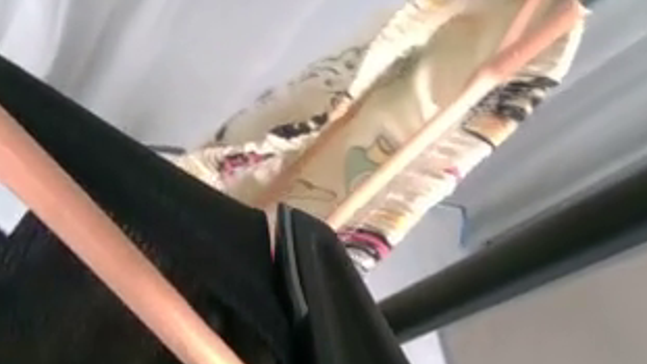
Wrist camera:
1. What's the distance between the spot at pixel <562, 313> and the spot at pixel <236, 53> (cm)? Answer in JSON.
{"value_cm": 84.0}
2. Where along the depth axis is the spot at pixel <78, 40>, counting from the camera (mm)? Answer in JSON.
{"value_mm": 1021}
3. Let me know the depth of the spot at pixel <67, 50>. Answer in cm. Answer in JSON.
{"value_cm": 103.5}
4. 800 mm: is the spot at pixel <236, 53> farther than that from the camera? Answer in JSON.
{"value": true}
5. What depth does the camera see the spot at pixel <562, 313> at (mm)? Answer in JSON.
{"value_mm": 1426}
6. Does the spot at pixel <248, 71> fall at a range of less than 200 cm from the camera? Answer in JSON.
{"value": true}
